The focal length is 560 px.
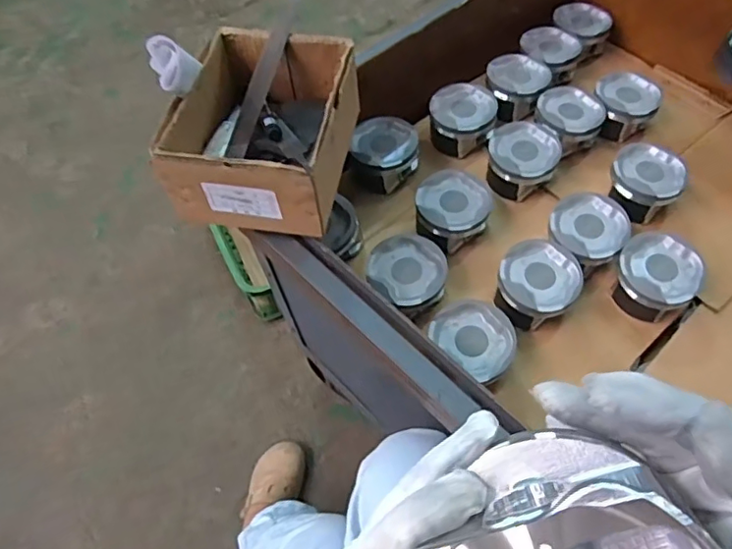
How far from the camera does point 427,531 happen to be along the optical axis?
0.552 feet

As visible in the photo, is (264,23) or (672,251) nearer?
(672,251)

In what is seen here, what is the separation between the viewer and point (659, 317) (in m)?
0.626

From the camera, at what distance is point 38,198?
57.95 inches

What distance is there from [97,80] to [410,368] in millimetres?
1606

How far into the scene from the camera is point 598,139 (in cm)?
79.0

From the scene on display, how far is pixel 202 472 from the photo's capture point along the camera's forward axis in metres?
1.108

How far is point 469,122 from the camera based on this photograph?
29.39 inches

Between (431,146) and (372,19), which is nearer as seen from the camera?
(431,146)

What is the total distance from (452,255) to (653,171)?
0.278m

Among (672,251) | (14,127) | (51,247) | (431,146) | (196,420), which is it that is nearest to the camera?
(672,251)

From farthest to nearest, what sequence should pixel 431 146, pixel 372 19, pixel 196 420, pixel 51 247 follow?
pixel 372 19 → pixel 51 247 → pixel 196 420 → pixel 431 146

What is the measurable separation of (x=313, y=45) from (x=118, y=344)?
0.925 meters

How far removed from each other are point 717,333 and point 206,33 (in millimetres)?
1729

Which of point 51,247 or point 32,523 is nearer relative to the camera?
point 32,523

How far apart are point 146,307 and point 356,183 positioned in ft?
2.476

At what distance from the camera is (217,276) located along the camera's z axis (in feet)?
4.334

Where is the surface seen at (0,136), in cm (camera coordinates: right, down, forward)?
(-99.5, -37.9, 161.2)

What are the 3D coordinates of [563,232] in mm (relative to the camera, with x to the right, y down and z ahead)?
(233, -50, 641)

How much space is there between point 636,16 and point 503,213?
0.434 meters

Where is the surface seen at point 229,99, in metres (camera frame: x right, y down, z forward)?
(-0.149, -0.192, 0.629)

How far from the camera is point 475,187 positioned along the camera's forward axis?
2.242ft

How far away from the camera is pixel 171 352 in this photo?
49.36 inches
